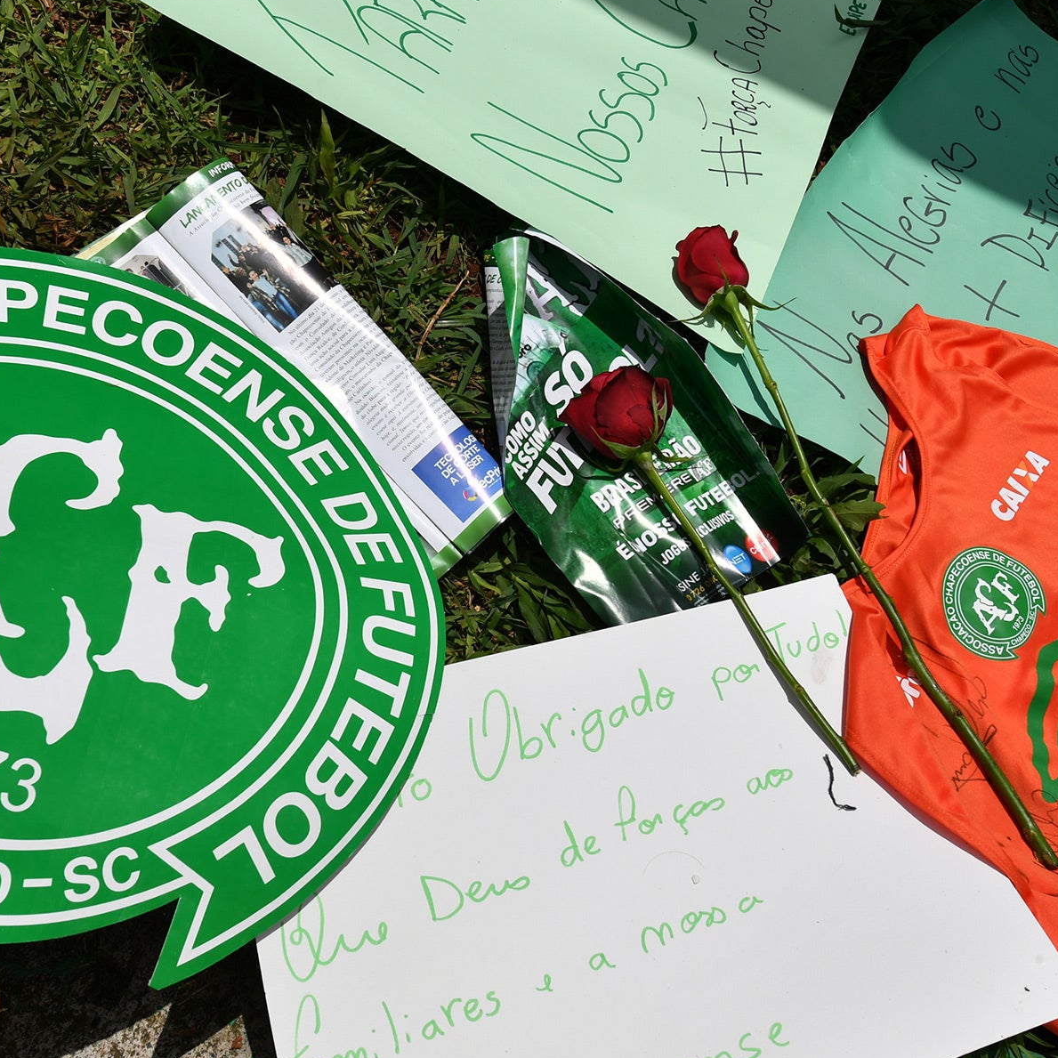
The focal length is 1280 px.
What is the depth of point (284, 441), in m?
0.720
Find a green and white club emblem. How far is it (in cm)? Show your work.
Pixel: (992, 602)
Endpoints: (970, 548), (1013, 658)
Size in pixels = sqrt((1013 - 970)**2 + (658 - 548)**2) = 118 px
Physical size ~ 7.7 cm
Depth = focal length * physical size / size in pixels = 1280 * 7.7 / 118 = 83.5 cm
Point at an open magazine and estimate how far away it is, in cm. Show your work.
Pixel: (321, 343)
Endpoints: (168, 194), (496, 522)
Size in pixels = sqrt((496 - 168)**2 + (522 - 194)**2) = 464 px
Physical size ~ 29.5 cm
Depth = focal length * physical size / size in pixels = 1280 * 29.5 / 464 = 81.4 cm
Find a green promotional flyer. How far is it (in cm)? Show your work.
Pixel: (591, 493)
Endpoints: (496, 246), (719, 595)
Size in pixels = sqrt((719 - 496)**2 + (595 - 246)**2) = 414 px
Physical size ~ 26.6 cm
Depth = focal length * physical size / size in pixels = 1280 * 26.6 / 414 = 82.2 cm
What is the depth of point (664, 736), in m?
0.771
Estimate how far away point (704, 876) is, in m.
0.750
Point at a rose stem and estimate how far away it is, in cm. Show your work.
Pixel: (893, 615)
Endpoints: (724, 293), (1046, 867)
Size in pixels = sqrt((1046 - 724)**2 + (867 - 293)**2) = 658 px
Physical size ~ 40.6 cm
Depth = focal length * physical size / size in pixels = 1280 * 40.6 / 658 = 79.0 cm
